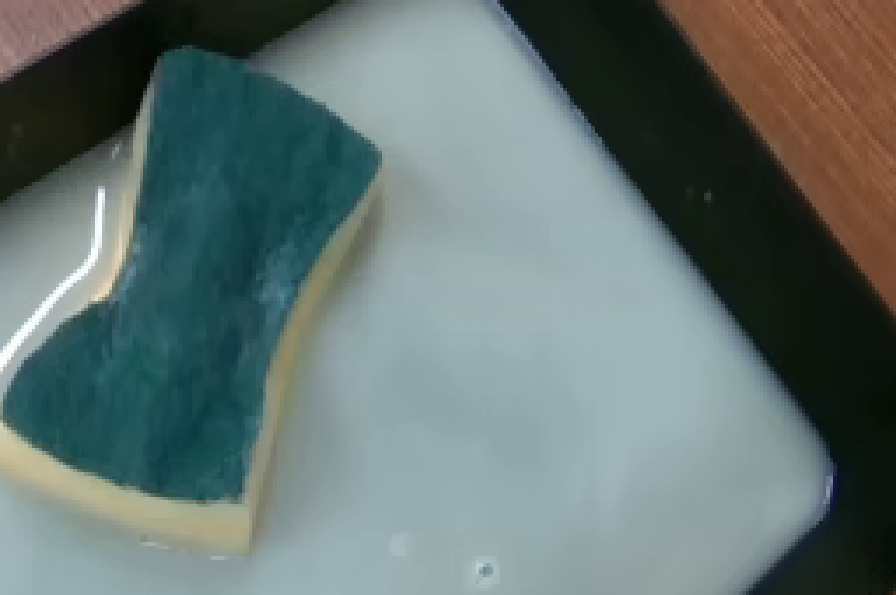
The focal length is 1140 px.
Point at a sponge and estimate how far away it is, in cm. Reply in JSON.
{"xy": [131, 432], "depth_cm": 21.1}
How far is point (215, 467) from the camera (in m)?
0.216
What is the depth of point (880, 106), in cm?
32.0
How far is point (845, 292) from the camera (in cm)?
25.6
